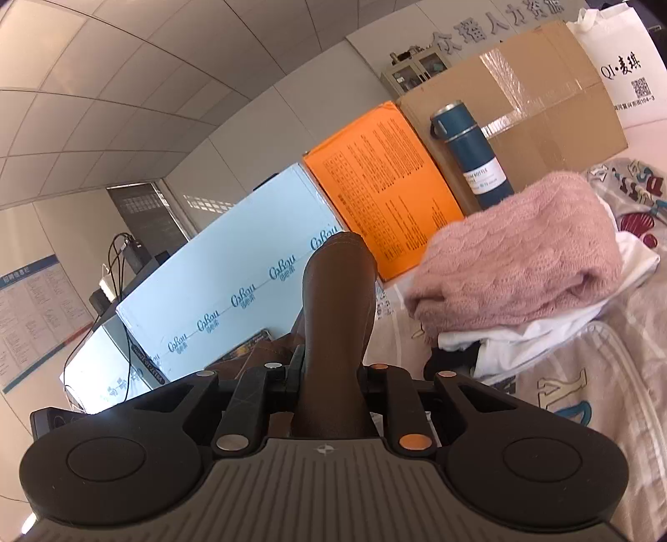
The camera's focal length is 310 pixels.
How far off is the point at x=537, y=222 from whoever took this picture?
Options: 0.22m | 0.11m
-> 0.22m
The point at x=386, y=51 vs the point at x=214, y=73: is the first one farther from the camera?
Options: No | Yes
-> Yes
Is the point at x=431, y=95 nearer to the camera than the point at x=329, y=99, or the other way round?
Options: the point at x=431, y=95 | the point at x=329, y=99
-> the point at x=431, y=95
Estimate, in the real 3D scene, the distance from the point at x=386, y=51 to the point at x=399, y=379.
Options: 4.42m | 0.42m | 0.92m | 2.02m
-> 4.42m
how far apart the point at x=214, y=73 and the point at x=431, y=95
Options: 1.75m | 1.02m | 3.02m
-> 3.02m
I'm trying to figure out if the point at x=399, y=379 or the point at x=158, y=155 is closer to the camera. Which?
Options: the point at x=399, y=379 | the point at x=158, y=155
-> the point at x=399, y=379
